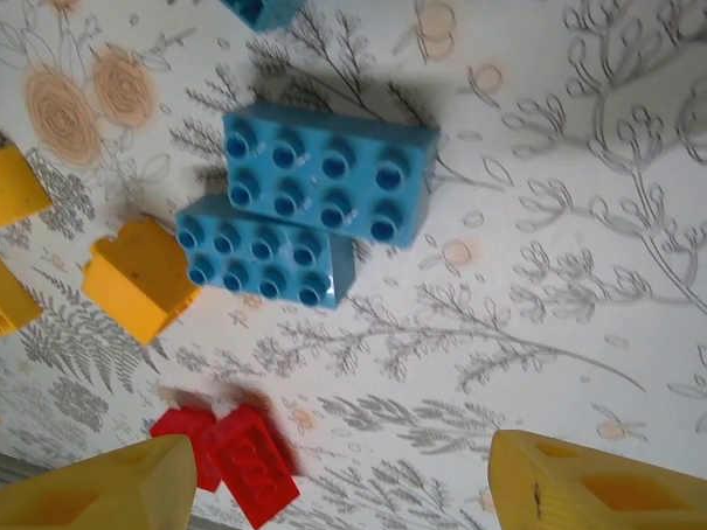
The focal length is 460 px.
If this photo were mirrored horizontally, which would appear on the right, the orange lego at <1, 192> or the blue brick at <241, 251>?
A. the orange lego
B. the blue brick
A
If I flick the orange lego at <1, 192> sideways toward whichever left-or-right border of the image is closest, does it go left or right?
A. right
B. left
B
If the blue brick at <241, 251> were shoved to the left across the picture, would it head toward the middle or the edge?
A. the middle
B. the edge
B
